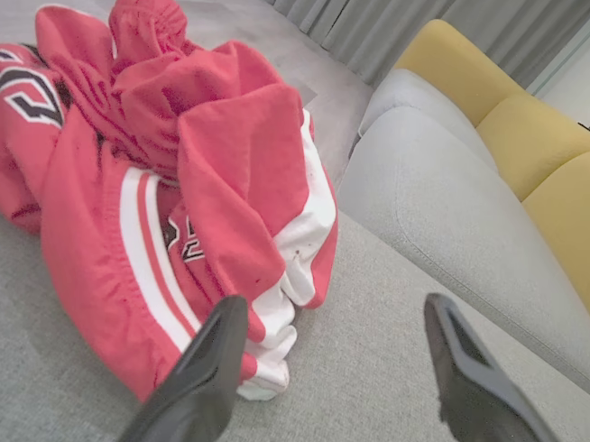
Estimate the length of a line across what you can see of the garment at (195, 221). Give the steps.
Real size ~ 22.8 cm
Opposite edges: (38, 9), (291, 350)
Size in pixels = sqrt((291 - 38)**2 + (350 - 9)**2) = 425 px
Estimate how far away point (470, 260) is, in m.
0.683
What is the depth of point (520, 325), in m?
0.671
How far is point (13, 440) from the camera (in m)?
0.147
